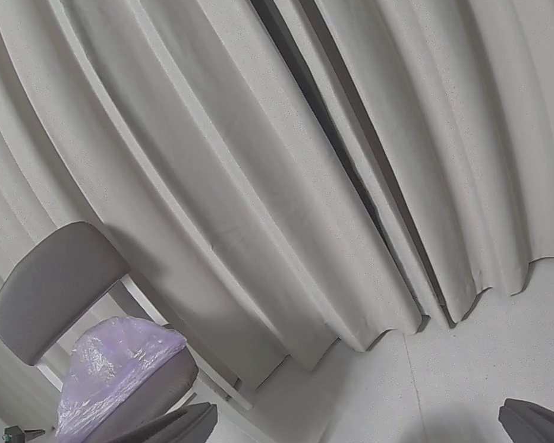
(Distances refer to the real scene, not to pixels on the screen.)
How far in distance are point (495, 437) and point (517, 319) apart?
1.120 feet

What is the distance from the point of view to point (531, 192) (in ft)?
2.038

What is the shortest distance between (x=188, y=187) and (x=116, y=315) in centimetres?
54.4

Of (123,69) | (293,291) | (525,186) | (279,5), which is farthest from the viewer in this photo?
(293,291)

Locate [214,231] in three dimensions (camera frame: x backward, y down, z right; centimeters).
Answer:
(-81.6, 2.6, -16.4)

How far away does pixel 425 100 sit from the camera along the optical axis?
0.616 m

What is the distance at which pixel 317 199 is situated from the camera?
0.764m

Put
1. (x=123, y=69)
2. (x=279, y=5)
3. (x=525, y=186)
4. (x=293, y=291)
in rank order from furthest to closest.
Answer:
(x=293, y=291), (x=123, y=69), (x=525, y=186), (x=279, y=5)

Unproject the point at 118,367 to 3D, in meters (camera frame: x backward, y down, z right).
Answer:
(-0.594, 0.295, -0.349)

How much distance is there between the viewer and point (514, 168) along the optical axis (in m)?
0.614

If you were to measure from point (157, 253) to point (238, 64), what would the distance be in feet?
1.811

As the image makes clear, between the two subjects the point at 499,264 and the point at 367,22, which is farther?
the point at 499,264

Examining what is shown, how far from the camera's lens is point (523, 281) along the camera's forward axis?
0.678 metres

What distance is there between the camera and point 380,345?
87.4cm

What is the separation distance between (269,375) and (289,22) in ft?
3.502

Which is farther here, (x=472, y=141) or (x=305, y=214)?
(x=305, y=214)

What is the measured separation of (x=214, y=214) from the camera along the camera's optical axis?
817 millimetres

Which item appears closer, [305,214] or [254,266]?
[305,214]

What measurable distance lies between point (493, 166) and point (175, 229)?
34.42 inches

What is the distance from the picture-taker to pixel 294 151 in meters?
0.717

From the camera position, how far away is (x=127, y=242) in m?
0.864

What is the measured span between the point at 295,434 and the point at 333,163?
74.9cm

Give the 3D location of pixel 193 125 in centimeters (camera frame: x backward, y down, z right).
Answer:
(-79.2, -24.5, -21.8)
